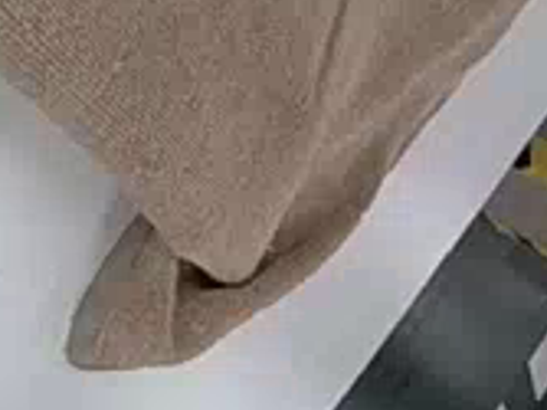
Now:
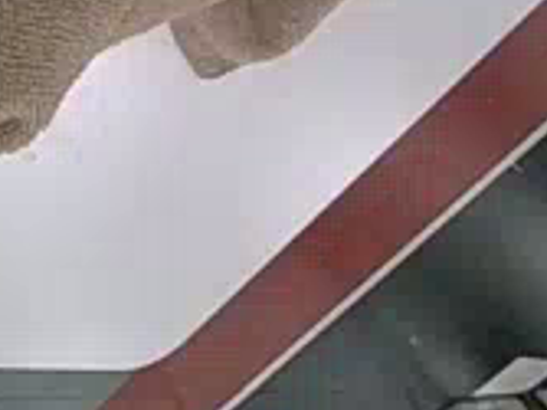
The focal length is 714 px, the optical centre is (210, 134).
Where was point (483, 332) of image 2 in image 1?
out of view
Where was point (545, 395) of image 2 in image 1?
out of view
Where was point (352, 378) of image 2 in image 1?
out of view
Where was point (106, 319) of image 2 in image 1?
out of view
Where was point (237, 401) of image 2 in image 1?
out of view
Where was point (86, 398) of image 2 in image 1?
out of view
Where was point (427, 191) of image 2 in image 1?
out of view
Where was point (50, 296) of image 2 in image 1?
out of view
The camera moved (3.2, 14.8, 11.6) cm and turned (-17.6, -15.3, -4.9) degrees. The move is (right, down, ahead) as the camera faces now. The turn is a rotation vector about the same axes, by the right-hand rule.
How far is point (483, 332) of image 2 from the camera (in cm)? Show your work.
Match in image 1: out of view, so can't triangulate
Depth ≈ 473.8 cm
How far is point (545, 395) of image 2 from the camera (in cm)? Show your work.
Match in image 1: out of view, so can't triangulate
Depth ≈ 797.6 cm
